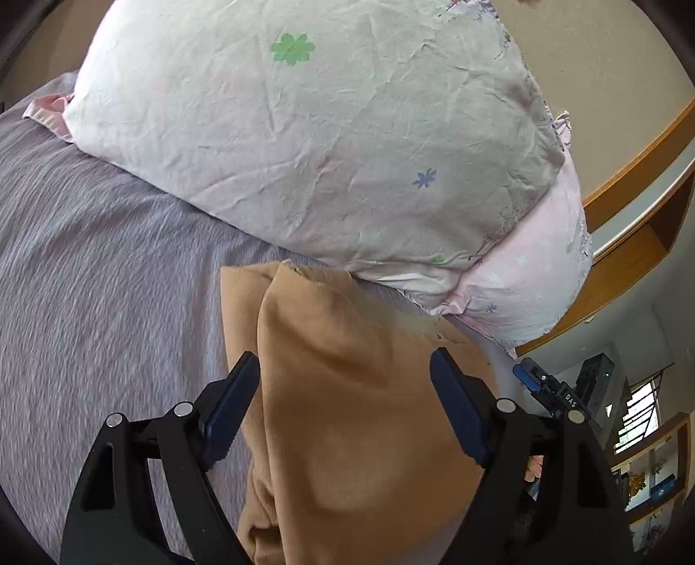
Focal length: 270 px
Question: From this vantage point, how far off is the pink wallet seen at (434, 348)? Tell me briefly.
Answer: No pink wallet in view, so I can't say.

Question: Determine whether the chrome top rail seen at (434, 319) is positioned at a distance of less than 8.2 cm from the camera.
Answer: The camera can't see the chrome top rail from here.

Question: Between the pillow seen at (304, 130) and point (140, 159), how far is it? Tell me briefly.
Answer: Just about 12.1 cm.

